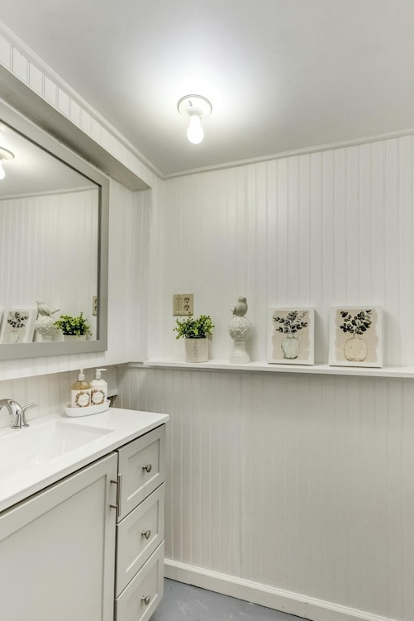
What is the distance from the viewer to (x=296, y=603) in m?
1.39

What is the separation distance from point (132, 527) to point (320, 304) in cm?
126

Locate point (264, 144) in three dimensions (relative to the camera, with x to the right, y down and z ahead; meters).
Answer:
(0.29, -0.81, 1.61)

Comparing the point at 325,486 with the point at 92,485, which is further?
the point at 325,486

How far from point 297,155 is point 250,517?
1.85 metres

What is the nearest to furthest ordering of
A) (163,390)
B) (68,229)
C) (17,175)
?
(17,175) → (68,229) → (163,390)

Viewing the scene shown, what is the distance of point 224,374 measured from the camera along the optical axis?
5.37ft

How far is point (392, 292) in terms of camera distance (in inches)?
56.0

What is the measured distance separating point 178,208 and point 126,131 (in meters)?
0.48

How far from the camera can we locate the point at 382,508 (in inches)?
51.2

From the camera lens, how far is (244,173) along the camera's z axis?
1.78 meters

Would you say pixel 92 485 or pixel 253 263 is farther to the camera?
pixel 253 263

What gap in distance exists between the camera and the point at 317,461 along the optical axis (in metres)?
1.43

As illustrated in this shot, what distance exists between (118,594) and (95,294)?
1235 millimetres

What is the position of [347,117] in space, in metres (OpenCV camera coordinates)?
(0.61, -0.83, 1.39)

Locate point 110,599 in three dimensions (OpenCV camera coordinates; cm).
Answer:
(-33, 100, 107)

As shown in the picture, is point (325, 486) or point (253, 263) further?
point (253, 263)

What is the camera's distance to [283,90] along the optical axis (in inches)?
49.4

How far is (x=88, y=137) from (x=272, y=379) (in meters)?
1.36

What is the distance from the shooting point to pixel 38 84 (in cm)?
122

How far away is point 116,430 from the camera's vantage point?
1275mm

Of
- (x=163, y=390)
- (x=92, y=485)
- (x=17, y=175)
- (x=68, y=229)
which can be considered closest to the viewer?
(x=92, y=485)

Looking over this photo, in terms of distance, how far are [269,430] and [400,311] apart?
83 cm
